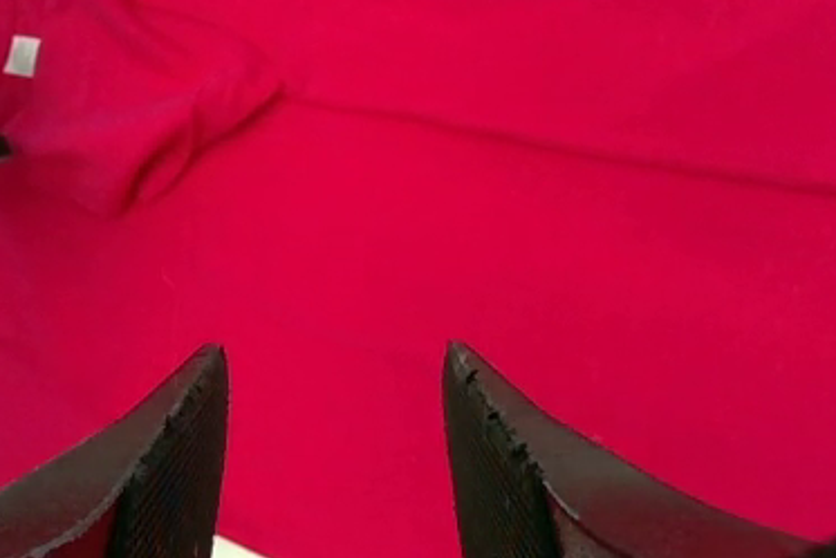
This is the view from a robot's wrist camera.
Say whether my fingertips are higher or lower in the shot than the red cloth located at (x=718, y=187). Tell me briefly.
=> The fingertips are lower in the shot.
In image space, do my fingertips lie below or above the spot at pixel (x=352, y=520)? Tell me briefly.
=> In the 2D image, the fingertips are above the spot at pixel (x=352, y=520).
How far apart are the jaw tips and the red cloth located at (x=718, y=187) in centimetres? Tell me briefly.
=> About 29.2 centimeters from the red cloth.
